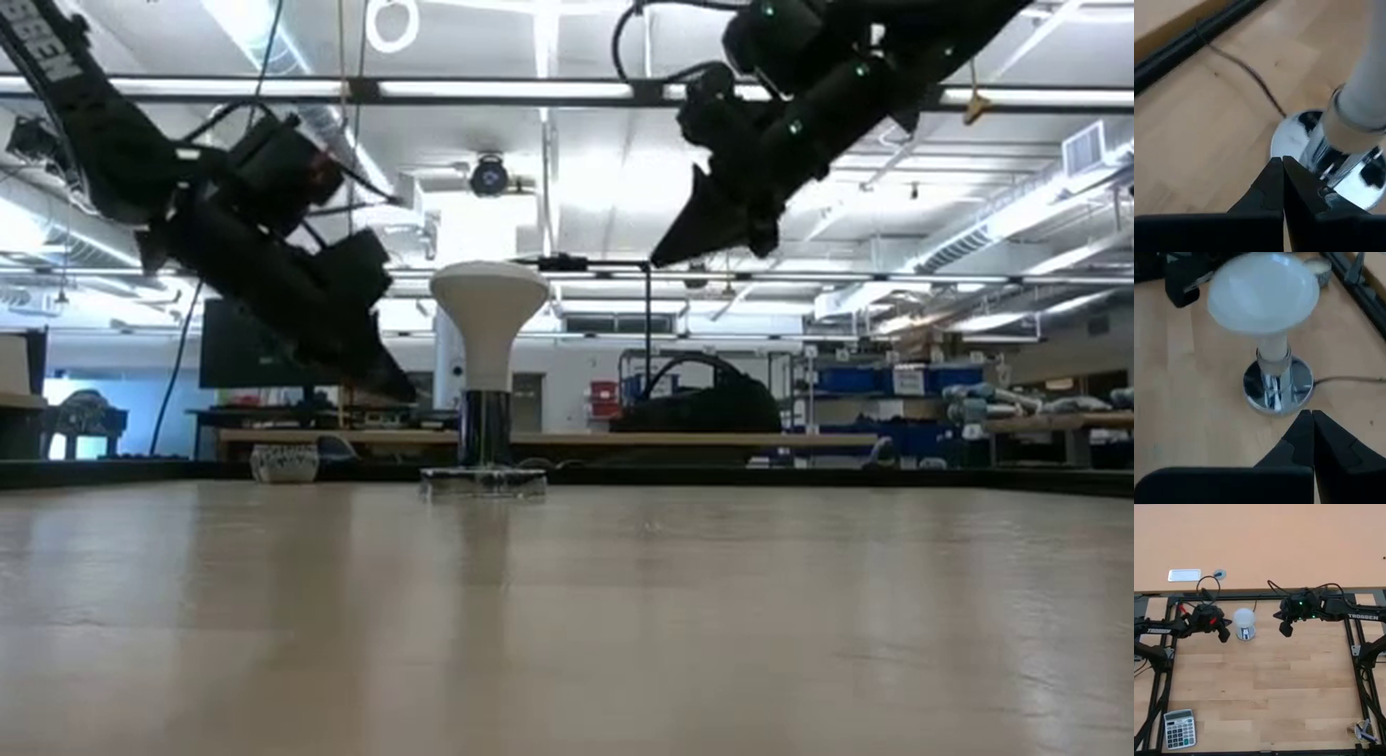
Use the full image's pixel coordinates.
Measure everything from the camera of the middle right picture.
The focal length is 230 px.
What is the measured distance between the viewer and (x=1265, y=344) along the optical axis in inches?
8.69

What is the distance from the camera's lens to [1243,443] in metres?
0.285

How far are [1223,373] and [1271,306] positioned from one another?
0.600ft

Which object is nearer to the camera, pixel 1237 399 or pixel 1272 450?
pixel 1272 450

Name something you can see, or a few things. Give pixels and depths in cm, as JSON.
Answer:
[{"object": "silver socket disc", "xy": [1277, 387], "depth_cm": 29.0}]

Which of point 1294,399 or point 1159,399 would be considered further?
point 1159,399

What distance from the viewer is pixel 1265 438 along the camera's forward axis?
284 mm

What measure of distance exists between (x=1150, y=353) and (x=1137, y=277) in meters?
0.212

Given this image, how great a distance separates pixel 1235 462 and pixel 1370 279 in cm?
42.8

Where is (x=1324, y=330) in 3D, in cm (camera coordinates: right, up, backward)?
(10.7, 8.0, -37.1)

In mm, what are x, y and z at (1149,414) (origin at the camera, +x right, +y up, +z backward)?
(-148, -49, -326)

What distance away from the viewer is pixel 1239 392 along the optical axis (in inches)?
12.81

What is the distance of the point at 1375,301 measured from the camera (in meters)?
0.372

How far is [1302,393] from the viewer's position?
299mm

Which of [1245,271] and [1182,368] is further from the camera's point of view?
[1182,368]

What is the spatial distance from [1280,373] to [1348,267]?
314 millimetres

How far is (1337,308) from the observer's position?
1.300 ft

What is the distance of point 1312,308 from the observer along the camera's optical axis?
0.190m
